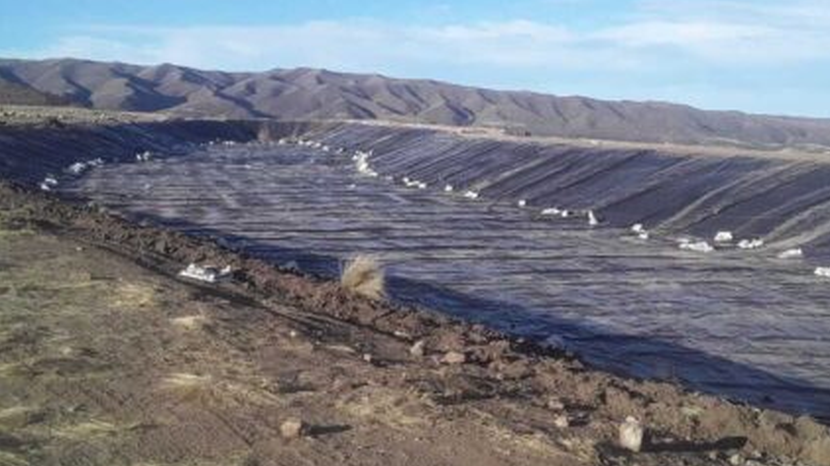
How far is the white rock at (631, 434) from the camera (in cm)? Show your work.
Edges: (631, 415), (631, 451)
Physical size ≈ 25.3 cm
Apparent size = 451 - 415 = 36 px
Focal length ≈ 910 px
Distance = focal length · physical size / apparent size = 910 · 25.3 / 36 = 639.5 cm
